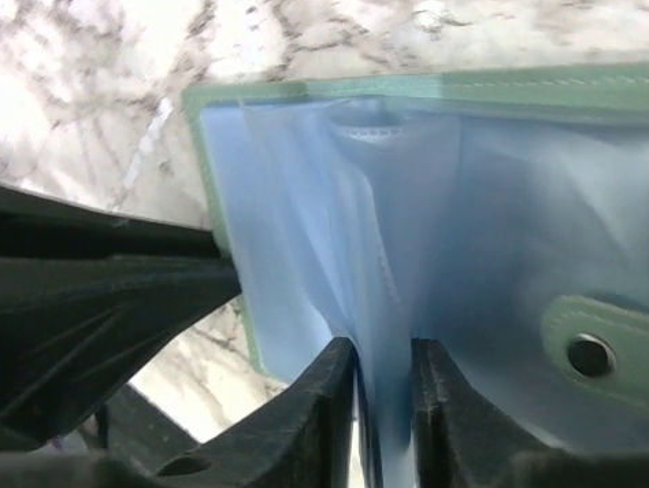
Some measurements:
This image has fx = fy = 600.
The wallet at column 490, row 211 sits 4.5 centimetres from the gripper's fingertips.
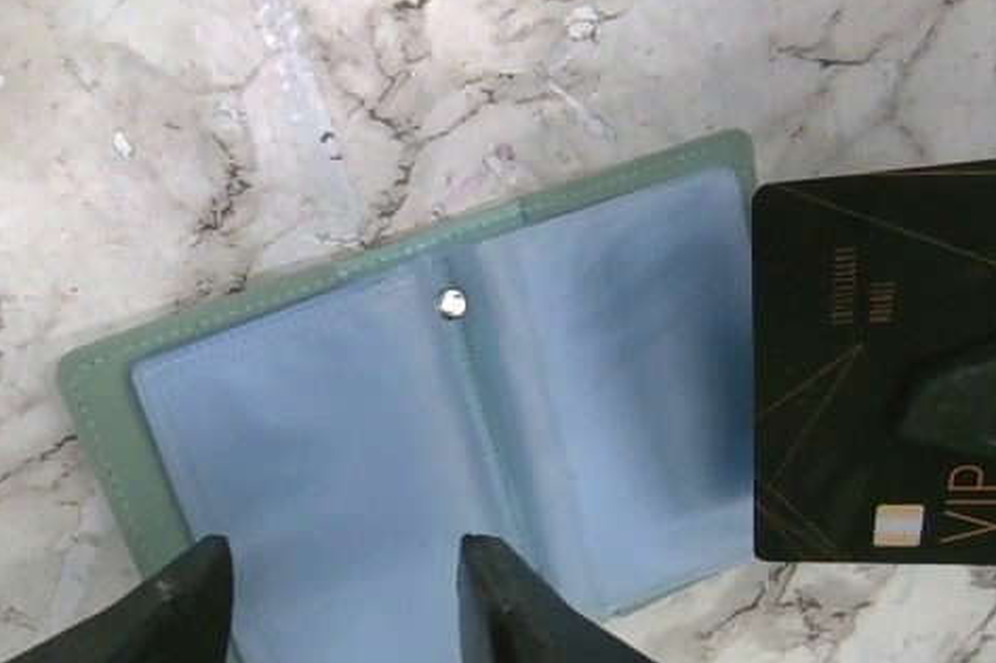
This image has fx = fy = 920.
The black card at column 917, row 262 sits 10.7 centimetres from the gripper's fingertips.
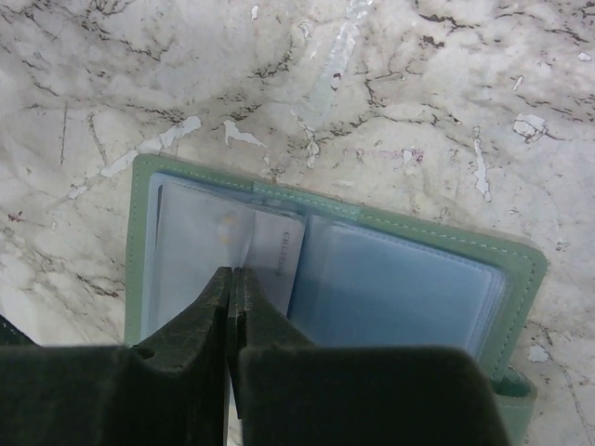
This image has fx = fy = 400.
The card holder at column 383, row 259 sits 5.3 centimetres from the gripper's fingertips.
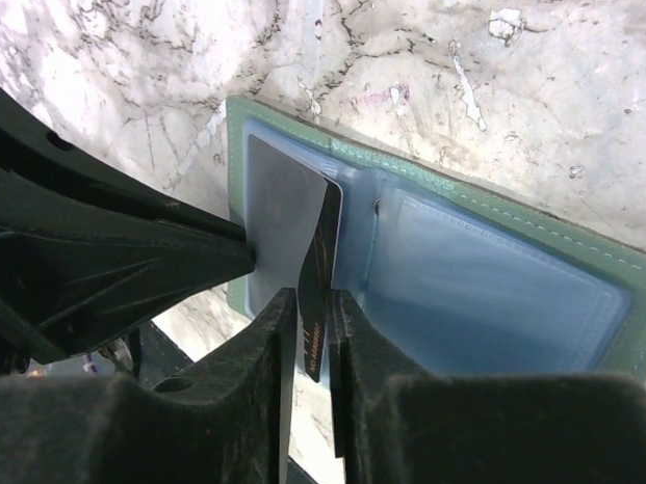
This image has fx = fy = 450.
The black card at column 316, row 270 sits 1.6 centimetres from the gripper's fingertips.
